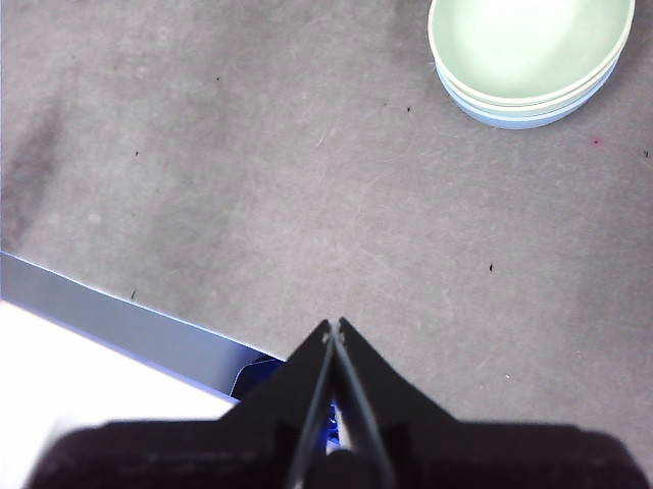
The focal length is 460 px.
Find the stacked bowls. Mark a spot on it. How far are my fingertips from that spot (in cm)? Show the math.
Where the fingertips would meet: at (334, 331), depth: about 13.4 cm
Stacked bowls: at (531, 56), depth: about 39.0 cm
Ahead = object depth - fingertip depth = 39.0 - 13.4 = 25.6 cm
Right of the fingertips: about 16.6 cm
Down from the fingertips: about -18.4 cm
Straight-line distance = sqrt(ahead^2 + right^2 + down^2) = sqrt(25.6^2 + 16.6^2 + (-18.4)^2) = 35.6 cm
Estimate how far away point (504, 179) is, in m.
0.388
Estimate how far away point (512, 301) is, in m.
0.365
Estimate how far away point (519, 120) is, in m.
0.348
